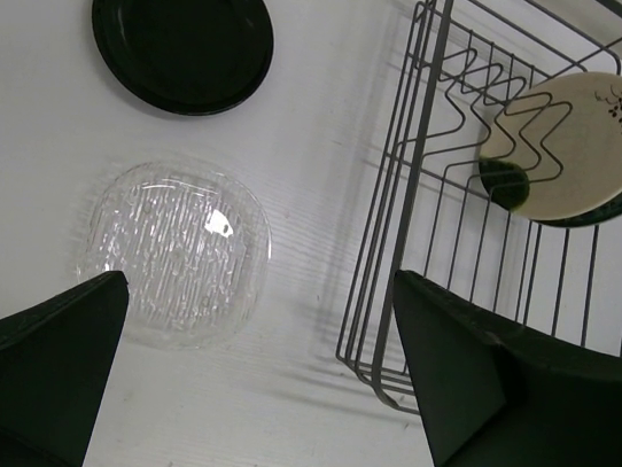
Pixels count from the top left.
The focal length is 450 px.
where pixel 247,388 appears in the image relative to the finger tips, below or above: below
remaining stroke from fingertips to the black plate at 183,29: 28.8 cm
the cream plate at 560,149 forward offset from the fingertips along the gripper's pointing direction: 24.3 cm
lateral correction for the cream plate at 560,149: right by 27.8 cm
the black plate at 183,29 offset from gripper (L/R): left by 7.0 cm
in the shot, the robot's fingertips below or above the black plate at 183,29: below
